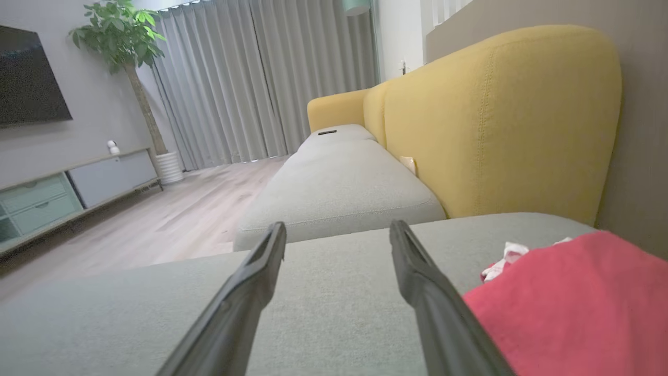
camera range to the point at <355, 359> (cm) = 22
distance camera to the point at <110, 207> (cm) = 251
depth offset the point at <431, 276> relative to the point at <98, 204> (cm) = -198
